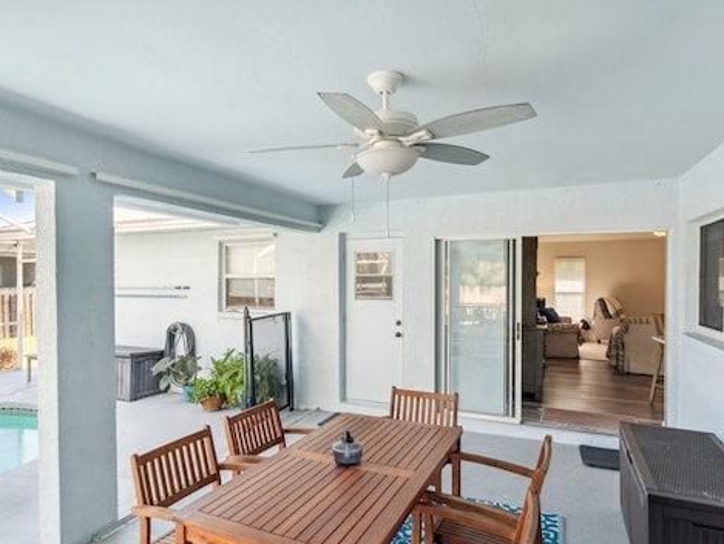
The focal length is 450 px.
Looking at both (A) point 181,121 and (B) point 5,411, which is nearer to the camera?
(A) point 181,121

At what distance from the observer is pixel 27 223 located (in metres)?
6.60

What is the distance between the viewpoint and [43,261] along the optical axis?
2.59 m

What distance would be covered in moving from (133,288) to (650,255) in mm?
10363

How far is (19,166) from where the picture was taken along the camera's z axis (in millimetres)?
2372

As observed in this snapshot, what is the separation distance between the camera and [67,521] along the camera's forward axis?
8.33ft

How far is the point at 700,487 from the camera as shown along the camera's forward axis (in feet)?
7.13

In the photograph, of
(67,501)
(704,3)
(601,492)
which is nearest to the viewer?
(704,3)

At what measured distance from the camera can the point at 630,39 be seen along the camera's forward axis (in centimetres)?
184

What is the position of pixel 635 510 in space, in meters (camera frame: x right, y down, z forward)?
(1.48, 1.30, 2.49)

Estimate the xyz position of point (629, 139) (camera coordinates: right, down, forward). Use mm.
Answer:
(1781, -877, 3180)

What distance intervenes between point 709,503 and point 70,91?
352 cm

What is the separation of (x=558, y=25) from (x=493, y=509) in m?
1.99

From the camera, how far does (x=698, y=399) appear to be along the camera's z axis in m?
3.55

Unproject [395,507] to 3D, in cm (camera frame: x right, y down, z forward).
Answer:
(13, 94, 177)

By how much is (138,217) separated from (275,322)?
266 centimetres

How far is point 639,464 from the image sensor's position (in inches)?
97.4

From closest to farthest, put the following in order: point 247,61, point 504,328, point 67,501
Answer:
1. point 247,61
2. point 67,501
3. point 504,328

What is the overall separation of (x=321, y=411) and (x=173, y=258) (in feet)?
11.0

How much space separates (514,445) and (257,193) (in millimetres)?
3568

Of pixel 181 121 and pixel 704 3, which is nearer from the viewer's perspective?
pixel 704 3

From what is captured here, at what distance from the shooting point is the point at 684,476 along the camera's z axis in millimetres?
2303

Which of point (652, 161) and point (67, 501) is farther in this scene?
point (652, 161)
